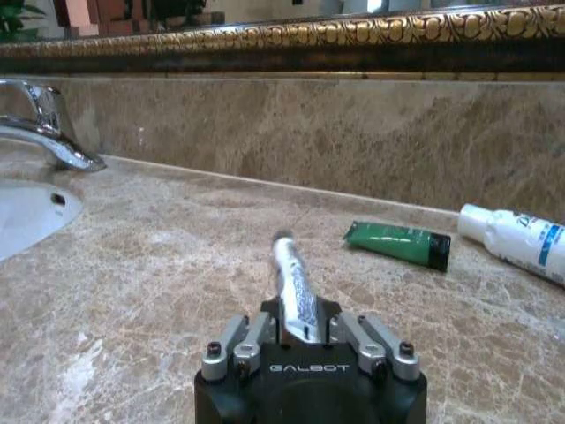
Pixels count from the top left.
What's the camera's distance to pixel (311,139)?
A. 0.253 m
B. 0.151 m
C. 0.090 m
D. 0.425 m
D. 0.425 m
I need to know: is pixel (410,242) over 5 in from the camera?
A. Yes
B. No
A. Yes
